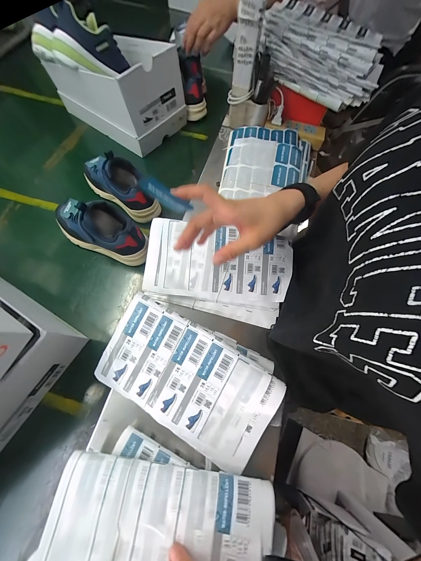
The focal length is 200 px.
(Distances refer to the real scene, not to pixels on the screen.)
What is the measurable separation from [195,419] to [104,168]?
0.473m

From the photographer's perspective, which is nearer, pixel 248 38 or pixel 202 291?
pixel 202 291

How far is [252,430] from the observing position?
28.7 cm

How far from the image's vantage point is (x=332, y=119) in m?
0.811

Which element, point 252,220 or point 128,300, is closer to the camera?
point 252,220

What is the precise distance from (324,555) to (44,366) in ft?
2.826

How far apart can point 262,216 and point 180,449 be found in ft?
1.163

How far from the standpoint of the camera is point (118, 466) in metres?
0.249

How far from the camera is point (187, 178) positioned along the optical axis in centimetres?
64.5

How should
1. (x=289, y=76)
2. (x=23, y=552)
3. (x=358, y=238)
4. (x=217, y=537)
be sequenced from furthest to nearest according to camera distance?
1. (x=289, y=76)
2. (x=23, y=552)
3. (x=217, y=537)
4. (x=358, y=238)

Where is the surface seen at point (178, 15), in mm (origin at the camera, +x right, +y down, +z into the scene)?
(-137, -1141, 881)

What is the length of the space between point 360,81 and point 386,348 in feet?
1.861

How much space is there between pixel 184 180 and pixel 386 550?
117.8 cm

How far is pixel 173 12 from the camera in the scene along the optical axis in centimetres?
87.4

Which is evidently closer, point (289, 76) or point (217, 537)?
point (217, 537)

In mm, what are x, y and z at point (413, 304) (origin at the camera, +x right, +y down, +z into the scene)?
(125, 15, 125)

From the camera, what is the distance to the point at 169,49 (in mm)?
458

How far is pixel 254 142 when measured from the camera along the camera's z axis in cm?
49.5

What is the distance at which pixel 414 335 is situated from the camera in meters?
0.122

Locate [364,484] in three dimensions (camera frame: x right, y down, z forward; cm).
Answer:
(54.7, 72.5, 72.5)

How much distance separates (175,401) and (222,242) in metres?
0.266

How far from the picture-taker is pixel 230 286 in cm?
36.4

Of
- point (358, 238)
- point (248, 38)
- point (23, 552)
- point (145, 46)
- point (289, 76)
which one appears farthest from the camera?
point (145, 46)
